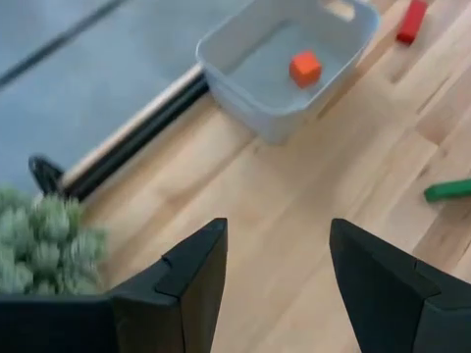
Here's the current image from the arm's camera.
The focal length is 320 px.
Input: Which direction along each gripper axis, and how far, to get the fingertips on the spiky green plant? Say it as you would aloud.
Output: Left: one hundred seventy-seven millimetres, then down: sixty-one millimetres, then forward: ninety-six millimetres
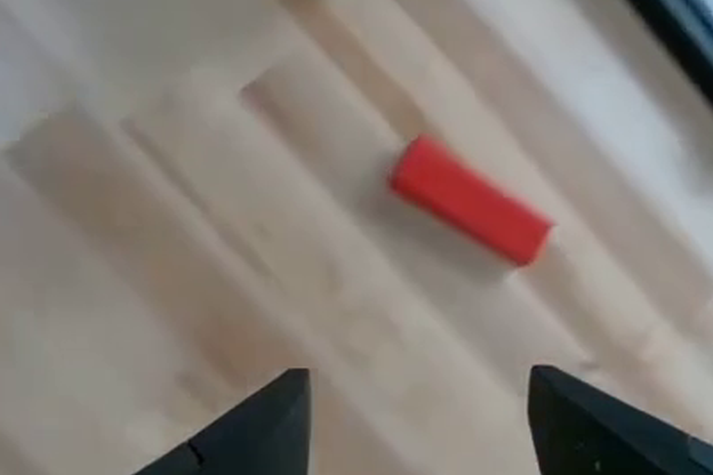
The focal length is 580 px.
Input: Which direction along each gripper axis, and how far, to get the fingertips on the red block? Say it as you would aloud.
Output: Right: thirty-five millimetres, then up: three millimetres, then forward: one hundred seventy-three millimetres
